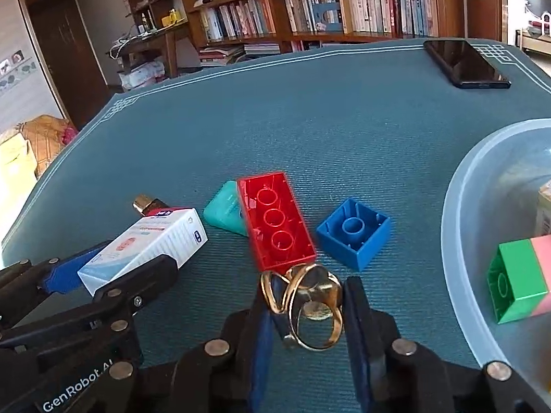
Input: If something were placed exactly halfway between the block @ (x=356, y=231) and the black phone, would it appear to the right of the block @ (x=356, y=231)?
Output: yes
Input: If a visual-servo error is the block @ (x=356, y=231)'s pixel position minus the black phone's, does the x part of that error point left or right?
Output: left
Input: Flicking between left and right images of a stereo camera here, which would appear to jump less: the black phone or the block @ (x=356, y=231)?
Output: the black phone
Input: If someone said the black phone is nearer the camera than the block @ (x=356, y=231), would they be wrong or right?
Output: wrong
